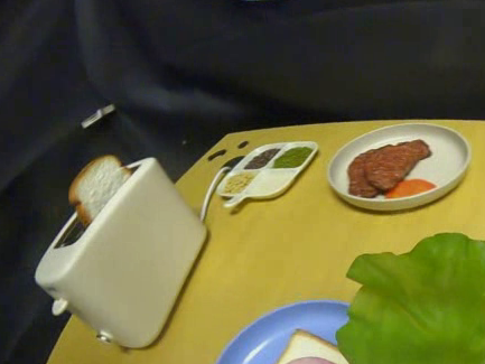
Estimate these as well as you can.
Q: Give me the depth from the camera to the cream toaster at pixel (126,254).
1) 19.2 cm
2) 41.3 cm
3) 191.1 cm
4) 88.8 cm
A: 2)
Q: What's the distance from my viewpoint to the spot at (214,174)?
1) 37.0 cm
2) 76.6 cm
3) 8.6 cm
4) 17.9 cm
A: 2)
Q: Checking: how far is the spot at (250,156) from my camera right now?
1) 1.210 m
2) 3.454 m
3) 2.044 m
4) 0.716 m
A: 4)
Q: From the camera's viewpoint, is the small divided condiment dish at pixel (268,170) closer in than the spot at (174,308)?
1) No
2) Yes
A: 1)
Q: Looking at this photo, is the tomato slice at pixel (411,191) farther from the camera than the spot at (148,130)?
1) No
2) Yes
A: 1)
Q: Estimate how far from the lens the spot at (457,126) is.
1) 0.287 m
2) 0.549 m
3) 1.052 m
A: 2)
